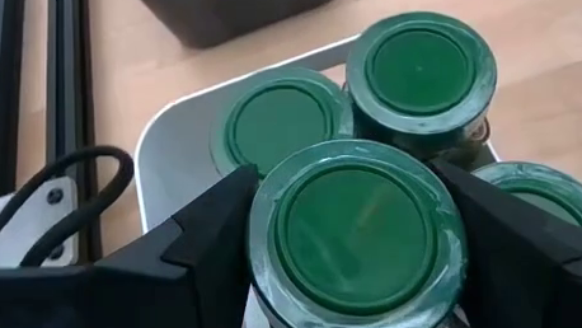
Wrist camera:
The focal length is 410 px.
Moving the dark bin at (209,17) over to the green-lidded jar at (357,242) requires a horizontal shift in the frame to the right.
For the dark bin at (209,17) to get to the green lid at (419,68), it must be dragged across the image to the right.
Looking at the image, the green-lidded jar is positioned relative to the dark bin at (209,17) in this vertical direction: down.
the depth move for the green-lidded jar to reach the dark bin at (209,17), relative to the camera, is farther
the depth move for the green lid to reach the green-lidded jar, relative to the camera, is closer
Looking at the image, the green lid is positioned relative to the green-lidded jar in this vertical direction: up.
